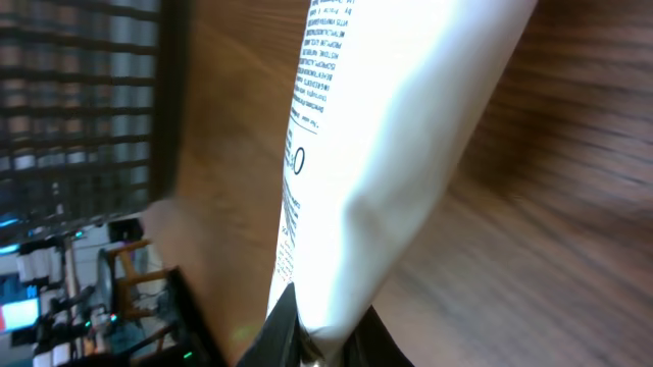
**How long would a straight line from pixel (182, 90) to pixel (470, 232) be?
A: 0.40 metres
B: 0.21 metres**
A

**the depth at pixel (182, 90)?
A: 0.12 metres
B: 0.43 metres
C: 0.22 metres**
B

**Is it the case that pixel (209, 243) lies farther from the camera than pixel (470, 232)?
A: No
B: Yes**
B

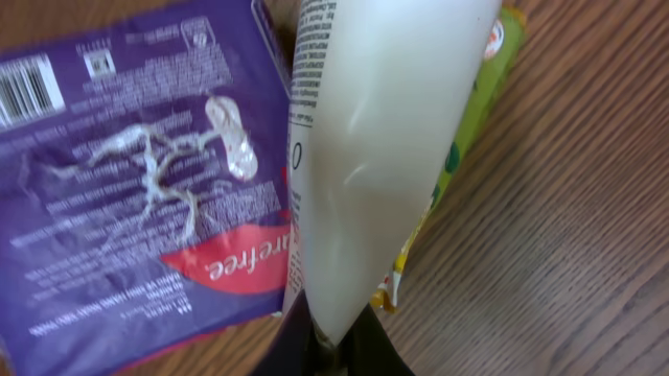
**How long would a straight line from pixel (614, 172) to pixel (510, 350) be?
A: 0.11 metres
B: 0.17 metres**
A

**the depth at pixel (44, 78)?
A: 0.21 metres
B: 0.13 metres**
B

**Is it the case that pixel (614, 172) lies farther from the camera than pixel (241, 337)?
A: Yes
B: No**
B

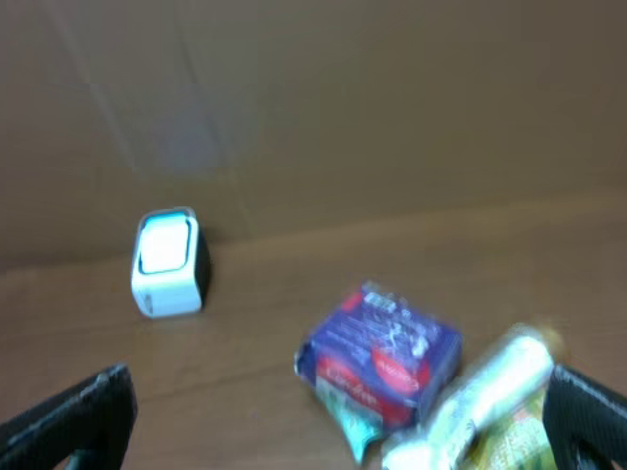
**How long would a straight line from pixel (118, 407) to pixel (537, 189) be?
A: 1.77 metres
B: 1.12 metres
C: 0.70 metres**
C

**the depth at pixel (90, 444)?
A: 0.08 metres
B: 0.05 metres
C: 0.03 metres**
A

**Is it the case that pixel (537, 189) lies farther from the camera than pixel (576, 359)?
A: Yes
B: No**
A

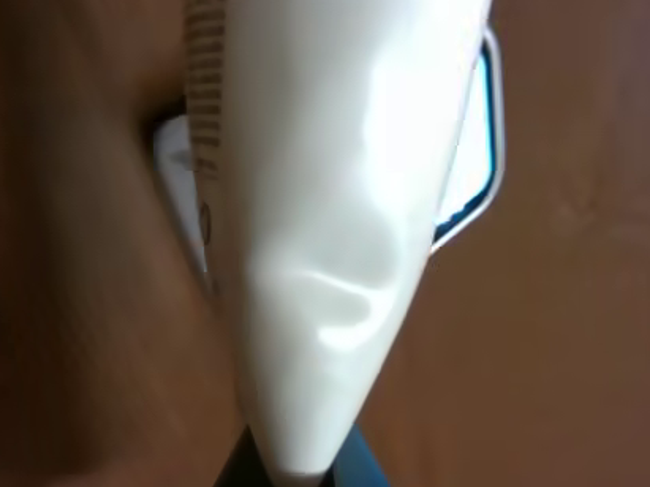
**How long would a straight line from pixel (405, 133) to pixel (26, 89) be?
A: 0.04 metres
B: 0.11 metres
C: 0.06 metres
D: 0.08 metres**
B

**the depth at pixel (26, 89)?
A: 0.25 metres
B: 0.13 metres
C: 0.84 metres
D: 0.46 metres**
B

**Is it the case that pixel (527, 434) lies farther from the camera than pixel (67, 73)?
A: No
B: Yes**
B

